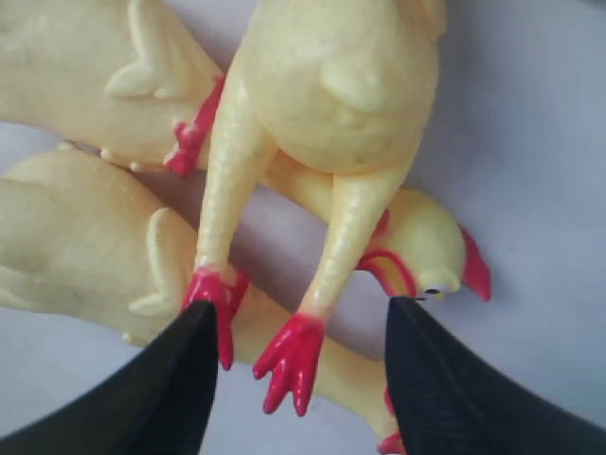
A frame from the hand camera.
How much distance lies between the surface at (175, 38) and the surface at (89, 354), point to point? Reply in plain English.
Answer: Straight-line distance, the surface at (175, 38) to the surface at (89, 354): 200 millimetres.
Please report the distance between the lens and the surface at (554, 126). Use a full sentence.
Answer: The camera's distance to the surface at (554, 126) comes out to 241 millimetres.
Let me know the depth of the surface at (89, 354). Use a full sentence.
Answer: Measured from the camera, the surface at (89, 354) is 288 millimetres away.
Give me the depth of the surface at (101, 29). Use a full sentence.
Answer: The camera sees the surface at (101, 29) at a depth of 191 millimetres.
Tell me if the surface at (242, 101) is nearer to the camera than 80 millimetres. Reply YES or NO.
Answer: NO
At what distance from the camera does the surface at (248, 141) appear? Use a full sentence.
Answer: The camera sees the surface at (248, 141) at a depth of 188 millimetres.
